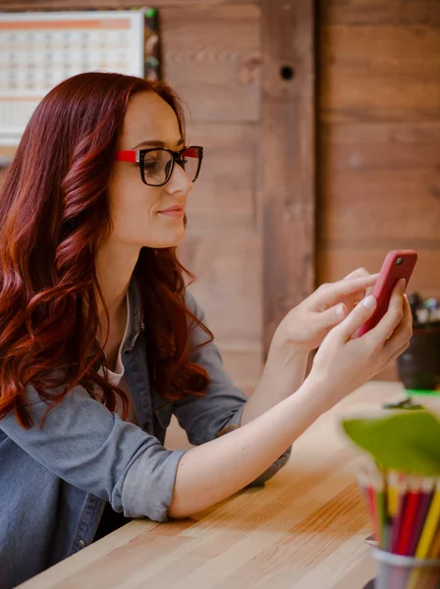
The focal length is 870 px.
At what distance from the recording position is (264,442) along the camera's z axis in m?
1.28

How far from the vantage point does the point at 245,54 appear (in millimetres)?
3424

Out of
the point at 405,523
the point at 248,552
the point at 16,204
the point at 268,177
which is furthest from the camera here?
the point at 268,177

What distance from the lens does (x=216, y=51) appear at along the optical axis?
3.45 metres

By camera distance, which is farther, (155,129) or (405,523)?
(155,129)

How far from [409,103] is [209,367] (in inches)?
78.1

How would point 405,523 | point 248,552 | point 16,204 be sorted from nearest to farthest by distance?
point 405,523
point 248,552
point 16,204

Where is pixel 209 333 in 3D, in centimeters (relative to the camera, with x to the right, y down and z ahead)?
(-2, 8, 174)

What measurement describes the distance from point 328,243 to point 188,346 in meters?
1.86

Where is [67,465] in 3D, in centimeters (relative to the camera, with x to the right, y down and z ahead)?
(-23, 26, 132)

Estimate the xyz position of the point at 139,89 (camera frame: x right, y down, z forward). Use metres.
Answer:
(-0.14, -0.35, 1.48)

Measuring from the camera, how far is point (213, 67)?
3453 millimetres

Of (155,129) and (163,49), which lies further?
(163,49)

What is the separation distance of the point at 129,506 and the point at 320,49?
2.48 m

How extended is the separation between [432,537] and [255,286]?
2.80 m

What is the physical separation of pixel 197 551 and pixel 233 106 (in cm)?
252

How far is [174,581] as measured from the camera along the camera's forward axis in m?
1.09

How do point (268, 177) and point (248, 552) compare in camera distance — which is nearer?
point (248, 552)

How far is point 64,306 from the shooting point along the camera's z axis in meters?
1.39

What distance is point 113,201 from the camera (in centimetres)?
146

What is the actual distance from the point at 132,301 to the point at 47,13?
2.30m

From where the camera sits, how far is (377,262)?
3434 millimetres

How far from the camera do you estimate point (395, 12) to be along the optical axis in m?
3.28
